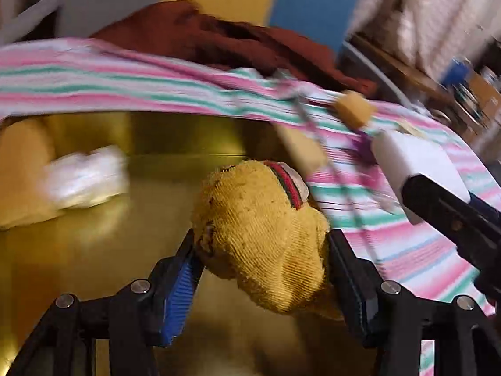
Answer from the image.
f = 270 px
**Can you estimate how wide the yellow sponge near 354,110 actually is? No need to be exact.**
It measures about 0.06 m.

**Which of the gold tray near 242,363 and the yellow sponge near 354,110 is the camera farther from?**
The yellow sponge, it's more distant.

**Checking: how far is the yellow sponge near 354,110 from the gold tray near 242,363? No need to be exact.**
That's roughly 0.40 m.

